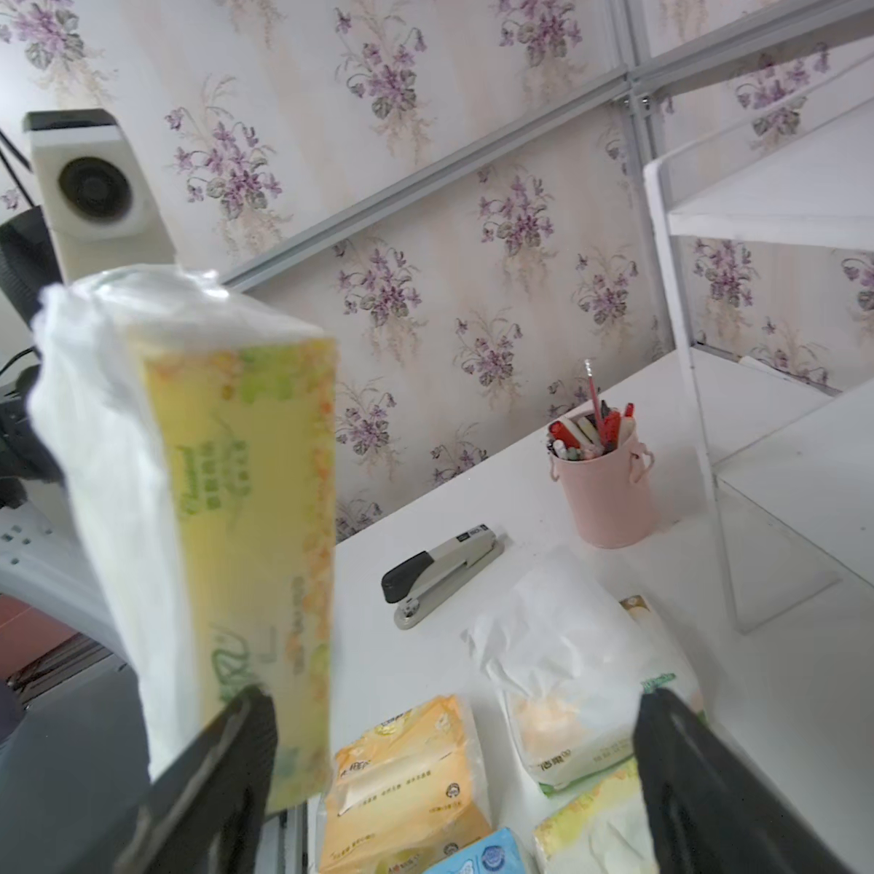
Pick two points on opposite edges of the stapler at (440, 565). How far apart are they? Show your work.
Real size ≈ 13.7 cm
Edges: (395, 603), (487, 526)
Size in the image = √((487 - 395)² + (603 - 526)²) = 120 px
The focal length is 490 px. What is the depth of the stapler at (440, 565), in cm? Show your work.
Distance = focal length × real size / size in the image = 490 × 13.7 / 120 = 55.9 cm
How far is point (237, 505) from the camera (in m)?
0.09
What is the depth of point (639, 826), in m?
0.30
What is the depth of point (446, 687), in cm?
49.0
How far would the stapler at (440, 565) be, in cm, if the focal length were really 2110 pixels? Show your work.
Distance = focal length × real size / size in the image = 2110 × 13.7 / 120 = 240.9 cm
